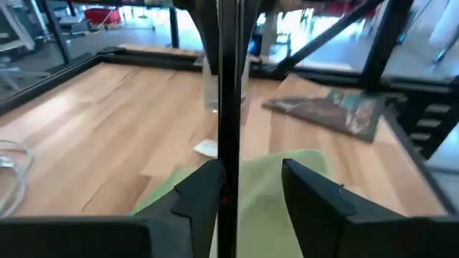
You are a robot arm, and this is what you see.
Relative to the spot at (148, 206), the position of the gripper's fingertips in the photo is higher.
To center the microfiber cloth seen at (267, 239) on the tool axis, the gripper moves 27 mm right and 135 mm down.
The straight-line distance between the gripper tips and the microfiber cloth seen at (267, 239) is 166 mm.
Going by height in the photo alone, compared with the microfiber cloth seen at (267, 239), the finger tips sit higher.
